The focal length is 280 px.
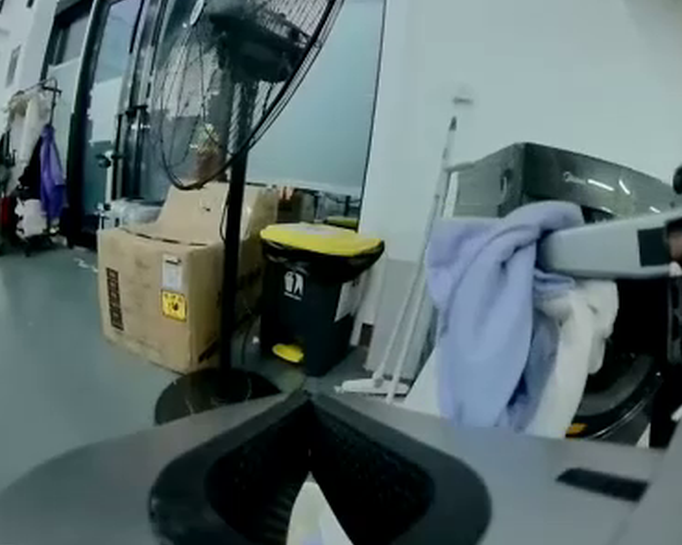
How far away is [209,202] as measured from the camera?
1157mm

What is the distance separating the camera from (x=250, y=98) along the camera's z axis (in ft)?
1.82

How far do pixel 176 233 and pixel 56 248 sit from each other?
216.5 cm

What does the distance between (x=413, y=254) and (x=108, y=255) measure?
1.17 metres

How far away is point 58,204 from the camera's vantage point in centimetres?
164.8

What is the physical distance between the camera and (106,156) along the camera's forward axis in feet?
3.05

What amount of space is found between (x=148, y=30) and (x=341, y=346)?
2628 millimetres

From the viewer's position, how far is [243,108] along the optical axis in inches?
21.90

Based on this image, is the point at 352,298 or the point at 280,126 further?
the point at 280,126

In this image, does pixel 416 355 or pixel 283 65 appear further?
pixel 416 355

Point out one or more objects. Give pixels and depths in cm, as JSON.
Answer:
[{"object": "yellow-lidded bin", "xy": [318, 285], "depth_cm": 98.1}, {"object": "cardboard box", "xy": [159, 296], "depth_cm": 81.3}]

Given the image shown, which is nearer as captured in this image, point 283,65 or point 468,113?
point 283,65

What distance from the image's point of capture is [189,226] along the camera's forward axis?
1.12 m

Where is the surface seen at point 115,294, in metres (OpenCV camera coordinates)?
(-0.844, 0.097, 0.856)

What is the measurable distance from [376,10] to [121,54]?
2.06 m

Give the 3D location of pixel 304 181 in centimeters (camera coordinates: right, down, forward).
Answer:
(-21.3, -53.8, 158.7)

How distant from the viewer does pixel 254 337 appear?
127.9cm

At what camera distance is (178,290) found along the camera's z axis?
0.79 metres
